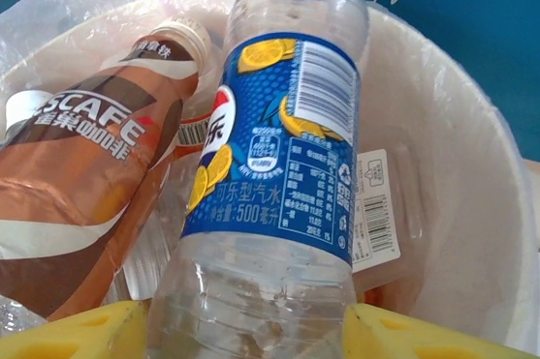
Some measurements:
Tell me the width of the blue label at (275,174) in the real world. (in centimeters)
From the image, the width of the blue label at (275,174) is estimated at 5.2 cm.

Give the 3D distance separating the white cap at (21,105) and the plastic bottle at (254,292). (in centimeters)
The white cap at (21,105) and the plastic bottle at (254,292) are 17.6 cm apart.

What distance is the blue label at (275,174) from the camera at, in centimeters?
The camera sees the blue label at (275,174) at a depth of 11.5 cm.

